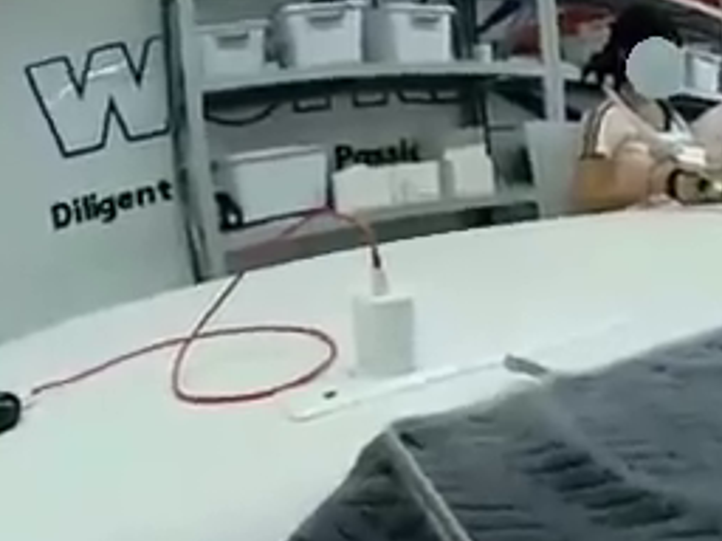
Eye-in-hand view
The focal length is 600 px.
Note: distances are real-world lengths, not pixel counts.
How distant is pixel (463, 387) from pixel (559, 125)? 4.9ft
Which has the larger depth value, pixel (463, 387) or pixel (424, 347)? pixel (424, 347)
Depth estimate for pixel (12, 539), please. 0.9ft
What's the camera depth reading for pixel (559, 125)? 5.6ft
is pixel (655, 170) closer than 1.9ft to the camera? no
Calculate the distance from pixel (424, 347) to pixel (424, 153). 8.5ft
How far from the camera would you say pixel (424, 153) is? 9.8ft
